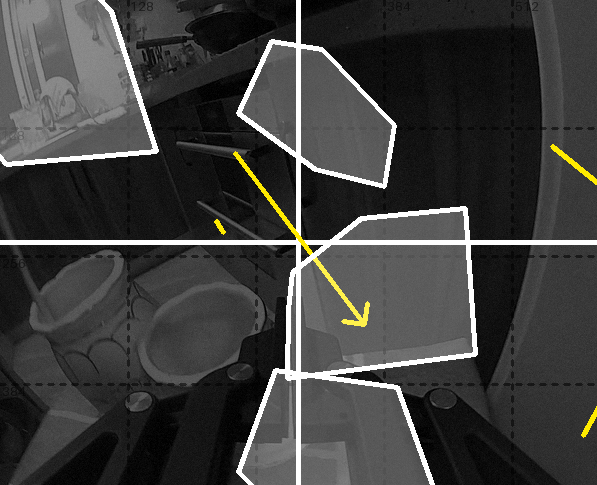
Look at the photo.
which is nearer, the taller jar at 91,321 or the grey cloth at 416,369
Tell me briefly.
The taller jar.
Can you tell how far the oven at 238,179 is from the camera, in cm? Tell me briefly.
The camera is 76.7 cm from the oven at 238,179.
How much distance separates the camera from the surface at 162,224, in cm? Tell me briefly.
It's about 147.9 cm away.
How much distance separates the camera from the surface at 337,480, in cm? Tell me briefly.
I'd say 18.0 cm.
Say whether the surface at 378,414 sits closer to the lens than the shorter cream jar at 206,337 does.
yes
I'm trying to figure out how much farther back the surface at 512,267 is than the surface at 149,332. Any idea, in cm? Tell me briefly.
The surface at 512,267 sits 10.3 cm further back.
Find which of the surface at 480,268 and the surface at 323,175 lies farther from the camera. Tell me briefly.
The surface at 323,175, I'd say.
